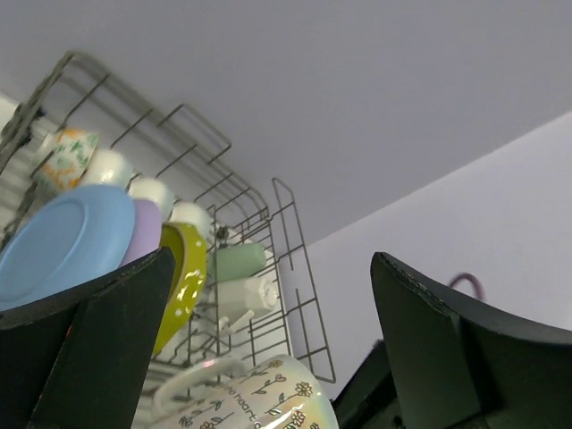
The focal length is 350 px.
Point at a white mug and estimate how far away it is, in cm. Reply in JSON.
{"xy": [247, 298], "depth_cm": 63.1}
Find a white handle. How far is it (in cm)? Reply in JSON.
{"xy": [201, 373], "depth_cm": 30.0}
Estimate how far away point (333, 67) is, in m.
0.634
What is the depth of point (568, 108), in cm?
82.1
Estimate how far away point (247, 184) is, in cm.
82.0
